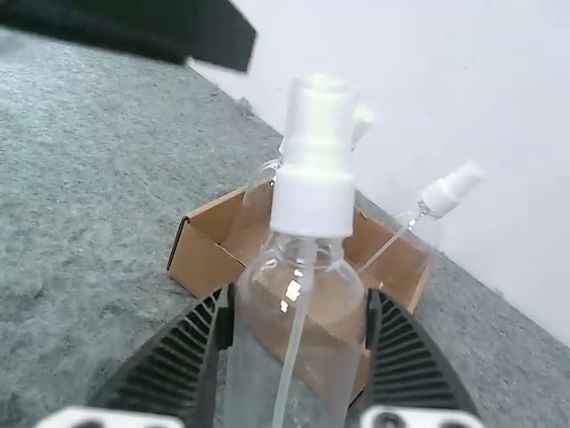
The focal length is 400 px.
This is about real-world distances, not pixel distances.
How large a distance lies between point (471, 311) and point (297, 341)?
1.096 ft

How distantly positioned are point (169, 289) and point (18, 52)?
0.366 meters

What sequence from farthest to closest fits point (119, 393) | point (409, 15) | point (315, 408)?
point (409, 15) → point (315, 408) → point (119, 393)

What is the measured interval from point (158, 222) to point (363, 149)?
282 millimetres

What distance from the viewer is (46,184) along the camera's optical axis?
307 millimetres

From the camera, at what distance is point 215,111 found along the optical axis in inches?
20.89

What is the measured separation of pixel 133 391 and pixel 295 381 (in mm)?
53

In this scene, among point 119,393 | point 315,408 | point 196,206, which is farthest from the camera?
point 196,206

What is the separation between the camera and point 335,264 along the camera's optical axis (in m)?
0.124

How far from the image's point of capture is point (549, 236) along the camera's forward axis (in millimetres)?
416

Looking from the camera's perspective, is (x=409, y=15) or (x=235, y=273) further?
(x=409, y=15)

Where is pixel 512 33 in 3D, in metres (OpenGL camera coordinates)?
(0.215, 0.177, -0.394)

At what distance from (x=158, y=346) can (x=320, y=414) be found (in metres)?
0.058

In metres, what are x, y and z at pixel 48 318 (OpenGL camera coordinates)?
(-0.138, -0.059, -0.227)

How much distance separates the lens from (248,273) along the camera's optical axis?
0.133 m

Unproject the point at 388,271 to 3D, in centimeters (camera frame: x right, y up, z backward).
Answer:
(8.6, -5.1, -36.2)

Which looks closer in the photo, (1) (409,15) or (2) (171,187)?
(2) (171,187)

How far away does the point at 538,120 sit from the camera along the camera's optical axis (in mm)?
399

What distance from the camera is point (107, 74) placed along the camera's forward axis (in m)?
0.489

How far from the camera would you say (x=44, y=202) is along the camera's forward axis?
29.2 centimetres

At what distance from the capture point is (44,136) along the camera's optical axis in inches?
13.76

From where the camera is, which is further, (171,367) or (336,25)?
(336,25)

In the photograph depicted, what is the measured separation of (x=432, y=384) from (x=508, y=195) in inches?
15.57
